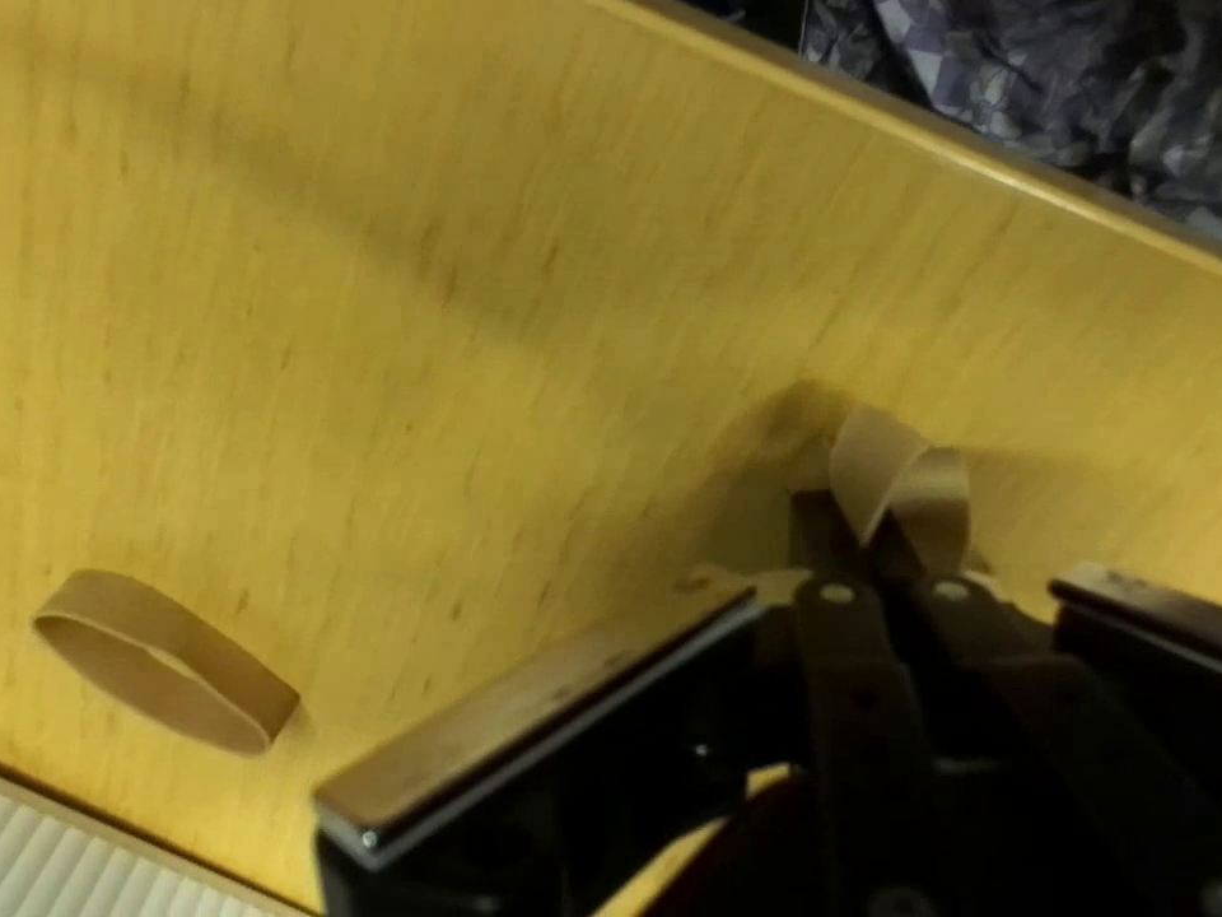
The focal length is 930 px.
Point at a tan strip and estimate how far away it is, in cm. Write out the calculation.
Pixel: (134, 641)
Edge pixels: (53, 594), (279, 730)
Apparent size = sqrt((279 - 53)**2 + (730 - 594)**2) = 264 px
Physical size ~ 5.5 cm
Depth = focal length * physical size / apparent size = 930 * 5.5 / 264 = 19.4 cm
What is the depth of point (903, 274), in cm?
15.8
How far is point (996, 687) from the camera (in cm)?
9.9
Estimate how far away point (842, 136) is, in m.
0.147
